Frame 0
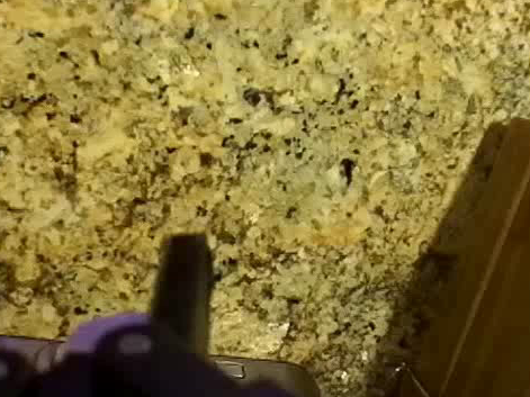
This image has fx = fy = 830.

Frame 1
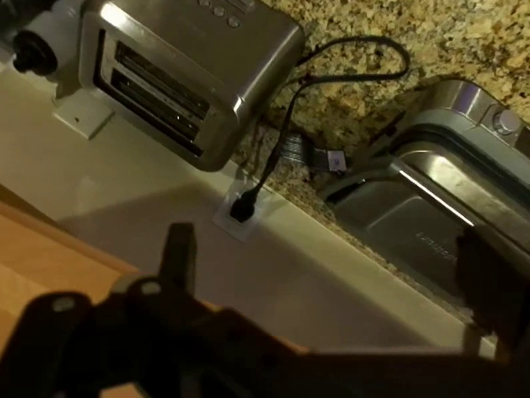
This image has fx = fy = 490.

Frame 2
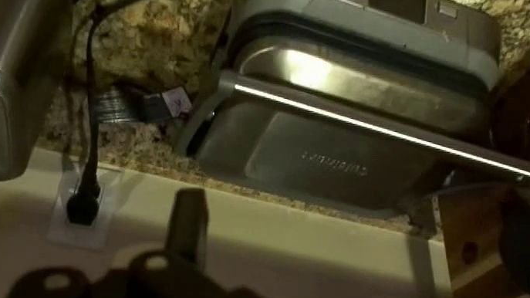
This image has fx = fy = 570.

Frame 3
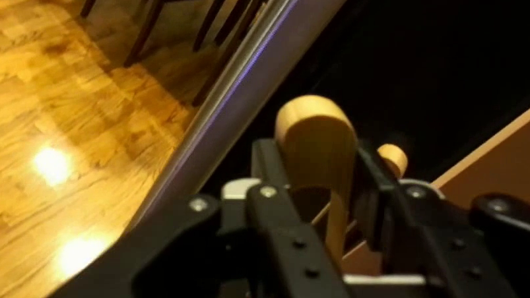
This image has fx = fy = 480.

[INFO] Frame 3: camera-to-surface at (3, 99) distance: 179.7cm
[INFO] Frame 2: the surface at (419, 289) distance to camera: 80.2cm
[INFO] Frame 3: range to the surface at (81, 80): 207.2cm
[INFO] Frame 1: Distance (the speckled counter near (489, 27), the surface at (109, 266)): 52.5cm
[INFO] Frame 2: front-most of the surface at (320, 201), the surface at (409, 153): The surface at (409, 153)
